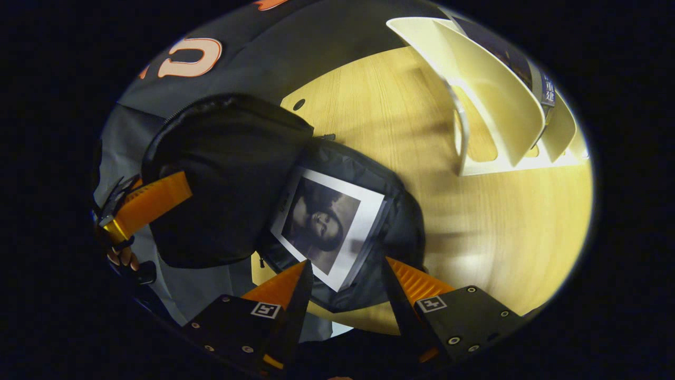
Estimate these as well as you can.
In camera coordinates, the spot at pixel <310, 82> has a depth of 0.49 meters.
Straight-line distance, the spot at pixel <406, 214> to the spot at pixel <310, 82>: 0.60 meters.
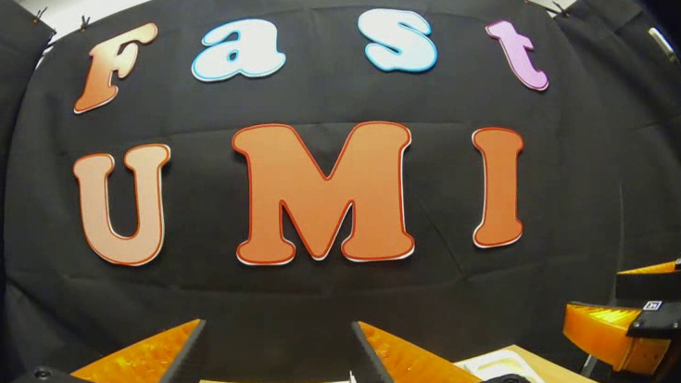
In camera coordinates, the spot at pixel <303, 290> has a depth of 0.60 meters.
Straight-line distance, the spot at pixel <303, 290> to the spot at pixel <160, 159>: 0.46 meters.
